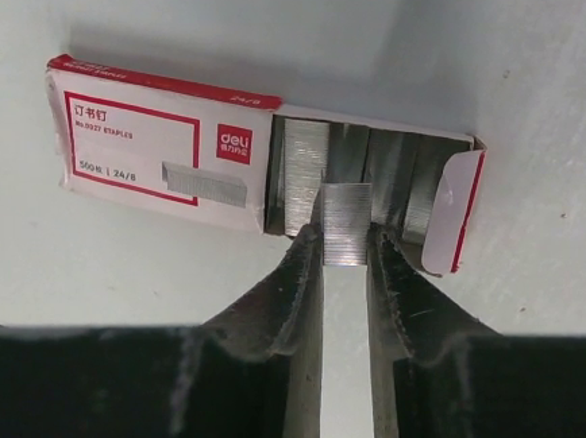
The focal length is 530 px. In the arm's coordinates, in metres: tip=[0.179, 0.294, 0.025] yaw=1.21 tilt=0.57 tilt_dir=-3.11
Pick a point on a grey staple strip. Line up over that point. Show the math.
Grey staple strip: at (220, 188)
Going straight down, the gripper lands at: (347, 236)
Gap right in the picture: about -0.035 m
Gap up in the picture: about 0.014 m
Picture right, in the arm's axes = (cos(yaw), sin(yaw)) = (cos(1.21), sin(1.21)) = (0.353, 0.936)
Picture up, in the arm's axes = (-sin(yaw), cos(yaw)) = (-0.936, 0.353)
Move = gap right * picture right + gap up * picture up = -0.035 * (0.353, 0.936) + 0.014 * (-0.936, 0.353) = (-0.025, -0.028) m
Goal = tip + move = (0.179, 0.294) + (-0.025, -0.028) = (0.154, 0.266) m
Distance to move = sqrt((-0.025)^2 + (-0.028)^2) = 0.038 m
Already lined up (within 0.02 m)? 0.038 >= 0.02, so no
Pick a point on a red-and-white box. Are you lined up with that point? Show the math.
Red-and-white box: at (134, 130)
Going straight down, the gripper lands at: (347, 236)
Gap right in the picture: about -0.060 m
Gap up in the picture: about 0.029 m
Picture right, in the arm's axes = (cos(yaw), sin(yaw)) = (cos(1.21), sin(1.21)) = (0.353, 0.936)
Picture up, in the arm's axes = (-sin(yaw), cos(yaw)) = (-0.936, 0.353)
Move = gap right * picture right + gap up * picture up = -0.060 * (0.353, 0.936) + 0.029 * (-0.936, 0.353) = (-0.048, -0.046) m
Goal = tip + move = (0.179, 0.294) + (-0.048, -0.046) = (0.131, 0.248) m
Distance to move = sqrt((-0.048)^2 + (-0.046)^2) = 0.066 m
Lined up (within 0.02 m)? 0.066 >= 0.02, so no
